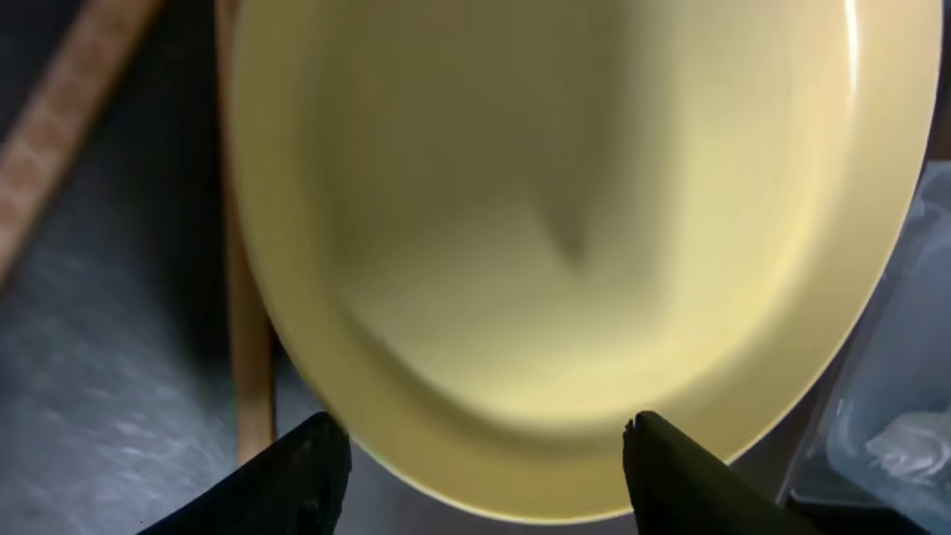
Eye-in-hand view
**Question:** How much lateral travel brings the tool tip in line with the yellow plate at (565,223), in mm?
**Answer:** right by 23

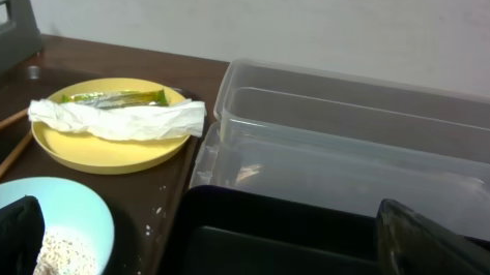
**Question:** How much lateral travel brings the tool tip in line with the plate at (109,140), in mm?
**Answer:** left by 109

